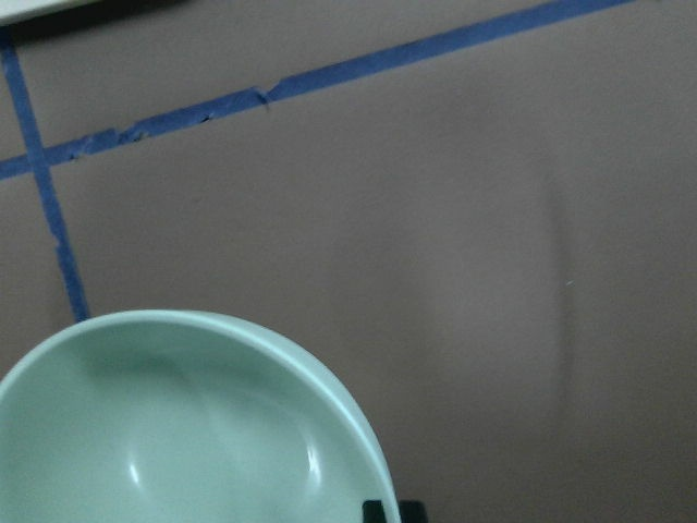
Taking depth into account, the spot at (331, 49) and the spot at (384, 427) are 190 mm apart.
Going straight from the spot at (494, 455) to the spot at (419, 32) covers 211 mm.
In this photo, of the spot at (346, 444) and the spot at (419, 32), the more distant one is the spot at (419, 32).
